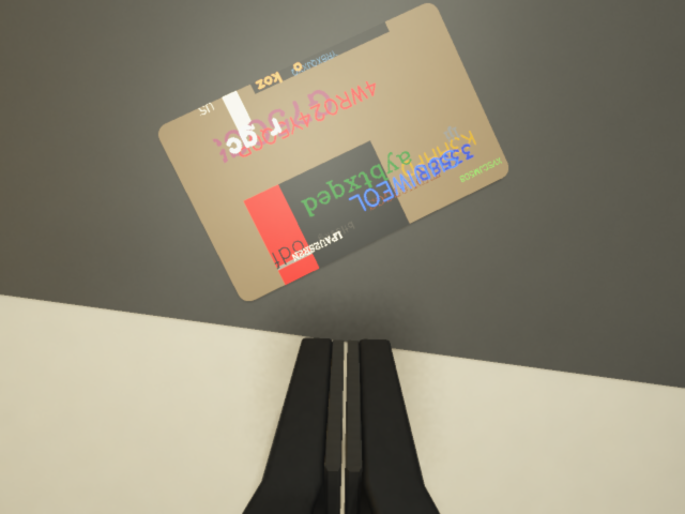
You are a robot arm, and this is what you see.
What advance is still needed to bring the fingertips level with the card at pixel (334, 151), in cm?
about 5.0 cm
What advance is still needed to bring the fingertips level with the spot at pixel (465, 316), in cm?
about 3.4 cm
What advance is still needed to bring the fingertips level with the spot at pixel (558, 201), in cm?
about 5.0 cm
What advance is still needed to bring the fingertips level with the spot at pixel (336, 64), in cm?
about 6.0 cm
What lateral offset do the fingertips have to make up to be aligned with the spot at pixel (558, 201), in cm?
6.2 cm right
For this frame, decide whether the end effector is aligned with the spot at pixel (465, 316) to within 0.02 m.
no
